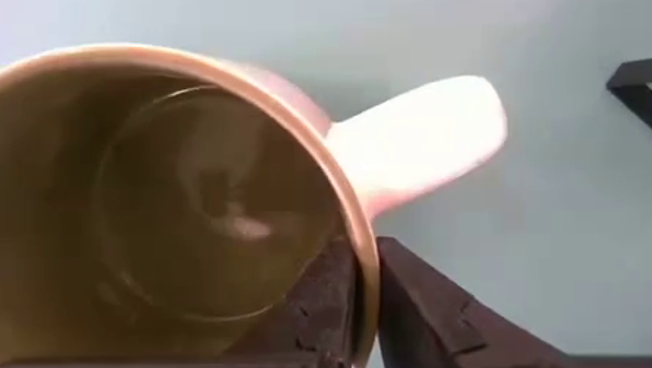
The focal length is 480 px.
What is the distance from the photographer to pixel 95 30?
0.559 ft

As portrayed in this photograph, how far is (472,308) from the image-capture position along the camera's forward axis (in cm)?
7.1

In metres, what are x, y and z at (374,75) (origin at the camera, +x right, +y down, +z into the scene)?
(0.018, -0.041, 0.180)

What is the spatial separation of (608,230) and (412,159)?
0.128 metres

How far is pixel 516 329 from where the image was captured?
0.215 ft

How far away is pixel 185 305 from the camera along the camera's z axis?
14.9 cm

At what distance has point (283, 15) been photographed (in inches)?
6.83

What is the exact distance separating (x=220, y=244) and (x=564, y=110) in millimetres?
141

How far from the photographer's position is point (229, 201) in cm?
15.1

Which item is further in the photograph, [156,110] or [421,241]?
[421,241]

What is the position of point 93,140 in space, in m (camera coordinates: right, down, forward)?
(-0.067, -0.013, 0.135)

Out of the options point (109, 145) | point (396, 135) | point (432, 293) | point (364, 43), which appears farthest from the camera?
point (364, 43)

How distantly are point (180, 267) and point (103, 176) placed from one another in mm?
37

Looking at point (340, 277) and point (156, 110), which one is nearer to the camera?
point (340, 277)

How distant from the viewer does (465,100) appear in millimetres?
117

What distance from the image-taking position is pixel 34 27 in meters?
0.169

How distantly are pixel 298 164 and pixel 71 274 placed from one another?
72mm

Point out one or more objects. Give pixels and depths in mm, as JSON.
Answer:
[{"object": "handle", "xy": [418, 140], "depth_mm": 116}]
